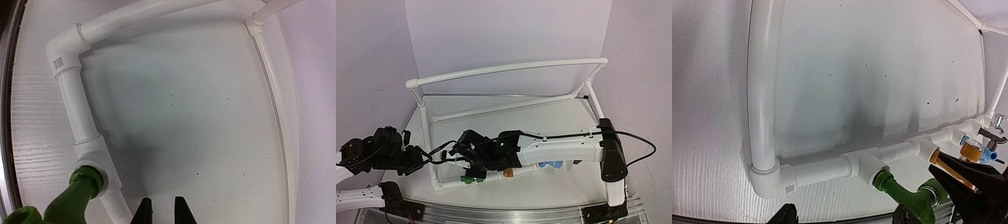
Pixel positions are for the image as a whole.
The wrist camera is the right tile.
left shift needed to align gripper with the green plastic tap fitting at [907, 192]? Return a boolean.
False
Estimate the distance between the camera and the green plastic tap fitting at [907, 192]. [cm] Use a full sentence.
The depth of the green plastic tap fitting at [907, 192] is 21.7 cm.
